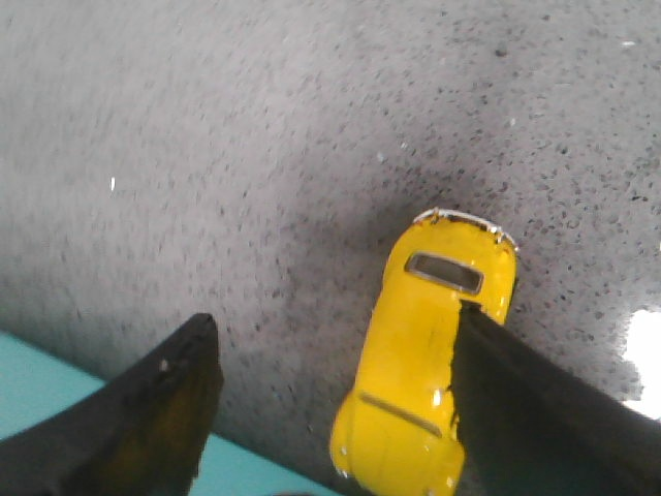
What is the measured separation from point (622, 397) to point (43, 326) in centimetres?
26.7

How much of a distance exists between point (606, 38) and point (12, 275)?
307mm

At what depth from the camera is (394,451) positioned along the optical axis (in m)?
0.162

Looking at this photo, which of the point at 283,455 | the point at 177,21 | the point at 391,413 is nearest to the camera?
the point at 391,413

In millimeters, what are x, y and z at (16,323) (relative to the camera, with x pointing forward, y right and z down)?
(275, -169, 52)

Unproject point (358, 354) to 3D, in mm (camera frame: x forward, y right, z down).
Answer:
(212, 12, 53)

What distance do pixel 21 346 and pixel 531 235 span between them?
0.729 ft

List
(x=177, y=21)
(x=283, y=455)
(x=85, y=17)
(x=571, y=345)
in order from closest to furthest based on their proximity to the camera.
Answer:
1. (x=571, y=345)
2. (x=283, y=455)
3. (x=177, y=21)
4. (x=85, y=17)

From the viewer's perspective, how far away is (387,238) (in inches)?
8.42

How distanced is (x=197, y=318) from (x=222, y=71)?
17.6cm

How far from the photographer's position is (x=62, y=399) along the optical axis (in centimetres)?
18.7

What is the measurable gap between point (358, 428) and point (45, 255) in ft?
0.656

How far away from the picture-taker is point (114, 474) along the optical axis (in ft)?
0.202

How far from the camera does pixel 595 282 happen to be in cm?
18.6

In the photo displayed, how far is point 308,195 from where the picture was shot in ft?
0.750

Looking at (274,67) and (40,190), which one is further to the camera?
(40,190)

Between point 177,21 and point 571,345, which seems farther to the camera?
point 177,21

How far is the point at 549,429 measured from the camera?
0.068m

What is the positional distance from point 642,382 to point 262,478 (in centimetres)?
13.5

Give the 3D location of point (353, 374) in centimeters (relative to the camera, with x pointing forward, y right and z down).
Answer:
(21.1, 0.9, 6.1)

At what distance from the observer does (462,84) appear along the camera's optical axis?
0.212 m

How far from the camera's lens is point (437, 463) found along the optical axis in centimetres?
15.9

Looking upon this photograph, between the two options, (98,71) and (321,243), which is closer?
(321,243)
